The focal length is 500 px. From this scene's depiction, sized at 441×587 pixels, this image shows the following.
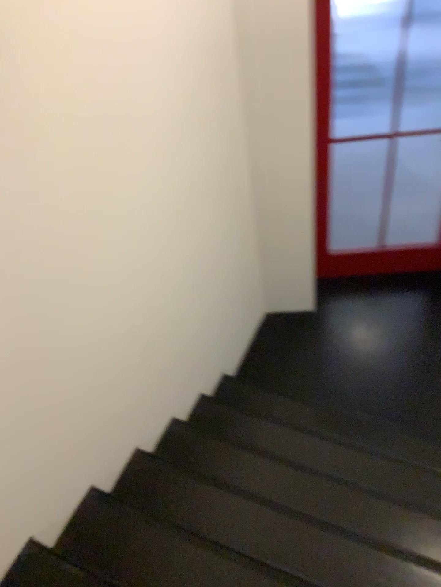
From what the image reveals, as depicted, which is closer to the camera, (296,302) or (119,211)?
(119,211)

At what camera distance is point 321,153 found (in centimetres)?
319

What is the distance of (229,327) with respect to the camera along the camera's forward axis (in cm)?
308

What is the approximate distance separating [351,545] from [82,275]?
1.39 meters

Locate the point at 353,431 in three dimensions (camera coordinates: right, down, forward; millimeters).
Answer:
(700, 737, 2627)

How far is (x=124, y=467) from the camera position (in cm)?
216

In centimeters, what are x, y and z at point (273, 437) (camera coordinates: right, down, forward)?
(26, 73, 249)

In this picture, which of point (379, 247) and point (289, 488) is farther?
point (379, 247)

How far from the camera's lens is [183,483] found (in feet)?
6.80

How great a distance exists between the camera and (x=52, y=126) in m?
1.41

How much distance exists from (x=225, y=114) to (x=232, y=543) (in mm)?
1906

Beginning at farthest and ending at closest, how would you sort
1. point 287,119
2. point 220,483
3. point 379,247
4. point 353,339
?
point 379,247, point 353,339, point 287,119, point 220,483

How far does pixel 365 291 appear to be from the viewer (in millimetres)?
3670

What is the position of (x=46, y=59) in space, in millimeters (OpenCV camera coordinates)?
(-473, -627, 1338)

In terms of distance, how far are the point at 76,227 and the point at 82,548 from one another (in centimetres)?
115

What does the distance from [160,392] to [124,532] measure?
69 cm

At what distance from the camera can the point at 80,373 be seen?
1766mm

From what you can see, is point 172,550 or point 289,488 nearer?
point 172,550

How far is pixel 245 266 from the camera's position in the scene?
3115 mm

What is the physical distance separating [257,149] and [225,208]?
0.39 meters

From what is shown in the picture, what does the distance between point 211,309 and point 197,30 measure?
1.38 meters

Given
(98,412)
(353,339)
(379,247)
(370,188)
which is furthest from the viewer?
(370,188)

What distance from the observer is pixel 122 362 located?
2.00m
